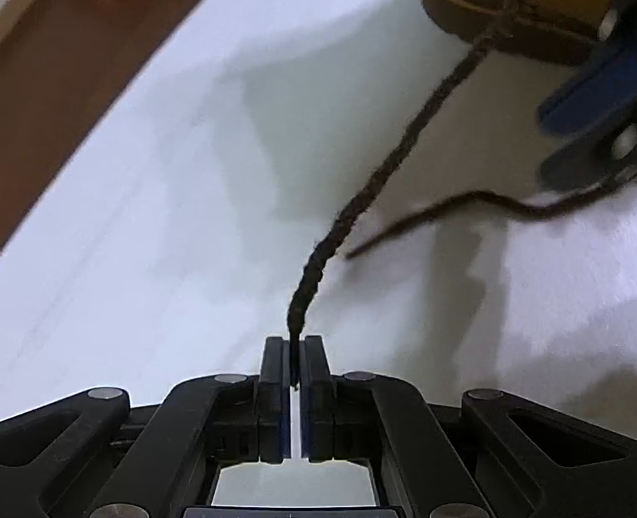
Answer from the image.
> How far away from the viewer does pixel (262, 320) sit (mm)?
256 mm.
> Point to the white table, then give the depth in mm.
(133, 203), 296 mm
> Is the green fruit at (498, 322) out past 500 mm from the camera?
No green fruit visible.
